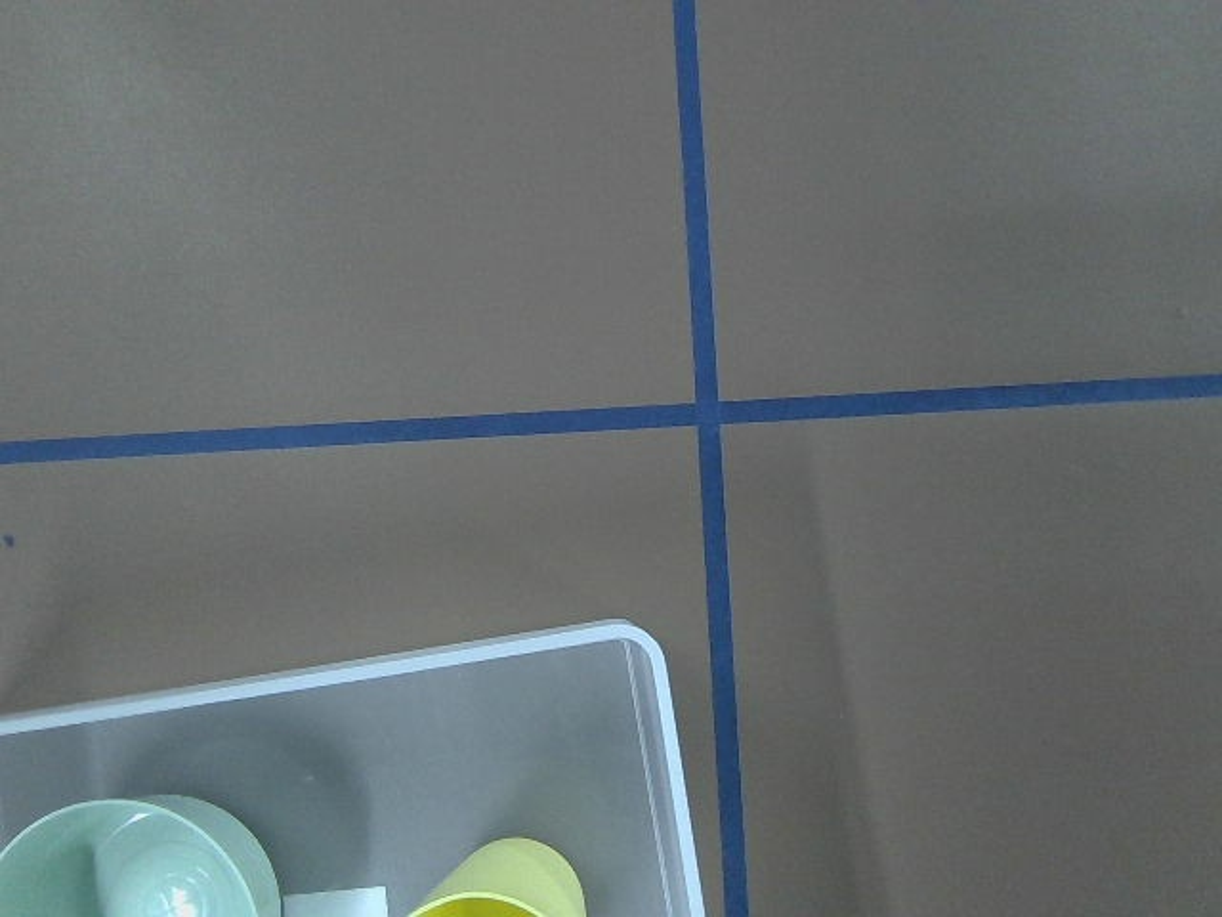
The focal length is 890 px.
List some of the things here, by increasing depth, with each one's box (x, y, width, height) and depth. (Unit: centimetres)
1. gray plastic bin: [0, 621, 705, 296], 38.8 cm
2. light green cup: [0, 797, 281, 120], 39.0 cm

